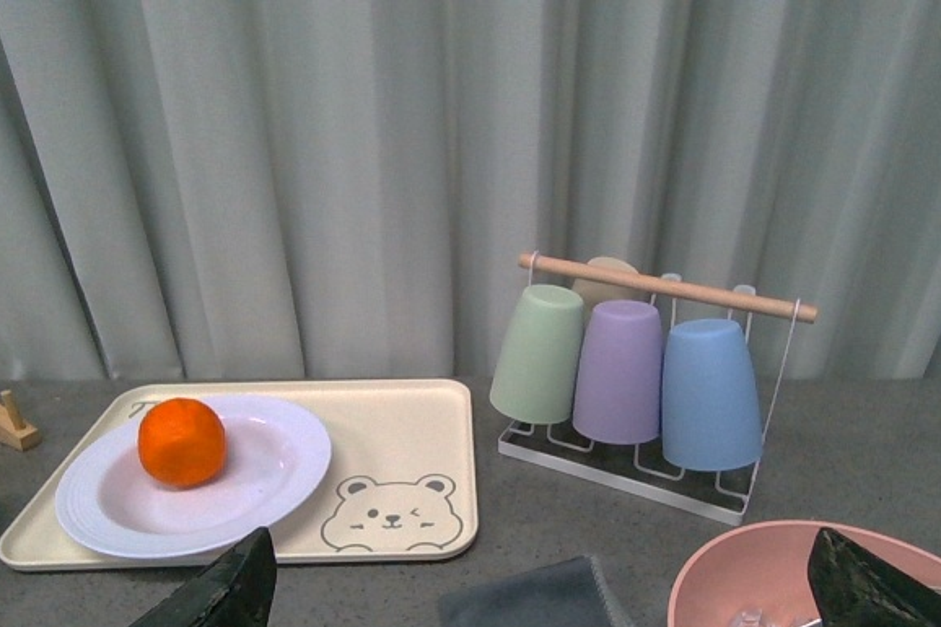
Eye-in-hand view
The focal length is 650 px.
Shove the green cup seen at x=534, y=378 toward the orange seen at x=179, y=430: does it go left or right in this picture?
left

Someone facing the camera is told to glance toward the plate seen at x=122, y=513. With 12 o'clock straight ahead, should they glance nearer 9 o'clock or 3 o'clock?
3 o'clock

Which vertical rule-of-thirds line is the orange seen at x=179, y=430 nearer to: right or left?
left

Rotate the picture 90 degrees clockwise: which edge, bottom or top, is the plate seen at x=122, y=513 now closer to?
top

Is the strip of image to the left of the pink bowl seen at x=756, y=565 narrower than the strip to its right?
no

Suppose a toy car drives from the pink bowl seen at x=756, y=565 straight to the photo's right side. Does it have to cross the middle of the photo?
no

